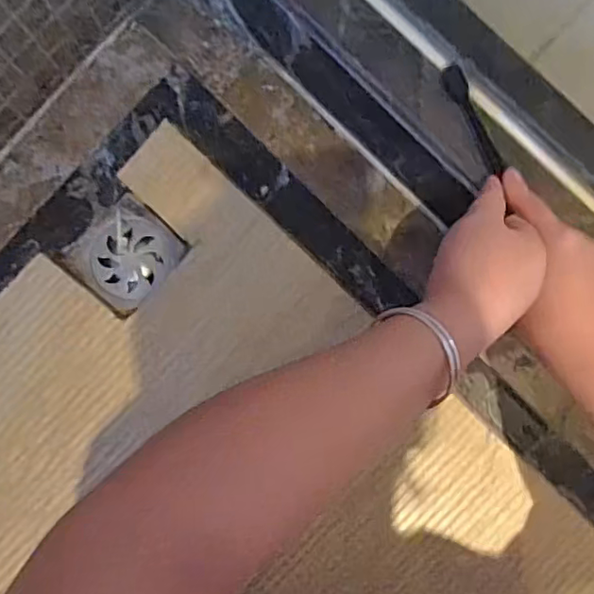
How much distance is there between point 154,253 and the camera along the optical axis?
617 millimetres

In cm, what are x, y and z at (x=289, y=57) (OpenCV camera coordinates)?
(-0.6, -21.2, 57.6)

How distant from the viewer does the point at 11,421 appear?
572 millimetres

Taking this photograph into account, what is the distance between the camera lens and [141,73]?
633mm

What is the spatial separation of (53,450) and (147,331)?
0.15m

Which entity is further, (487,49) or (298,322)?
(298,322)

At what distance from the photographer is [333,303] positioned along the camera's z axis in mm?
572

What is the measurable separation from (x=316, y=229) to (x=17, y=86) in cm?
30.4

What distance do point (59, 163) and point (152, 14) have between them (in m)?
0.17

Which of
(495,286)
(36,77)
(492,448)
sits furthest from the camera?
(36,77)

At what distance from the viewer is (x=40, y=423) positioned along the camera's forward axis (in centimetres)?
57.1

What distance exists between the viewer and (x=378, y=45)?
0.48m

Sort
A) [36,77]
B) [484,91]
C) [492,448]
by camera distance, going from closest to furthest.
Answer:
[484,91], [492,448], [36,77]

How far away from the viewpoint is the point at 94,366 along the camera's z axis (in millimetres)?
575

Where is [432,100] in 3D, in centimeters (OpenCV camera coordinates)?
(10.4, -14.6, 47.5)

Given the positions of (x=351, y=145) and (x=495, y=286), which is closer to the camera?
(x=495, y=286)

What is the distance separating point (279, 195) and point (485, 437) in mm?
312

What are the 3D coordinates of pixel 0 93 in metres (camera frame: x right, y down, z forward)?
(-0.267, -0.177, 0.579)

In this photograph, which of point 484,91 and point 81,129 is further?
point 81,129

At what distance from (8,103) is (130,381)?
28.0 centimetres

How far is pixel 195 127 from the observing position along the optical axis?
2.034 feet

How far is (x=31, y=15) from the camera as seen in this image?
0.55m

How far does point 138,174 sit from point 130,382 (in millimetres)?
205
